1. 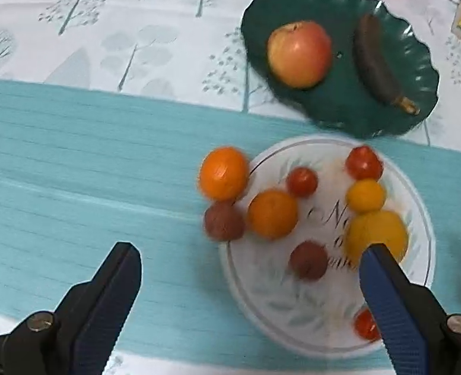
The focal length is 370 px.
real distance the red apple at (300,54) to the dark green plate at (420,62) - 0.19 metres.
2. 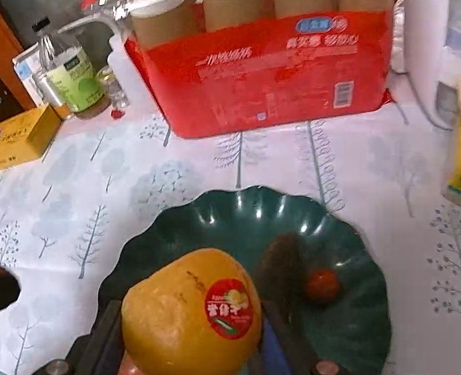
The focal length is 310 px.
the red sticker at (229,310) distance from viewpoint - 0.10 metres.
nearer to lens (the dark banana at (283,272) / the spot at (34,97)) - The dark banana at (283,272).
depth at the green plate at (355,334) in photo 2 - 0.20 metres.
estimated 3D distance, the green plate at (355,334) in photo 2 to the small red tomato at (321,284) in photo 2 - 0.05 metres.
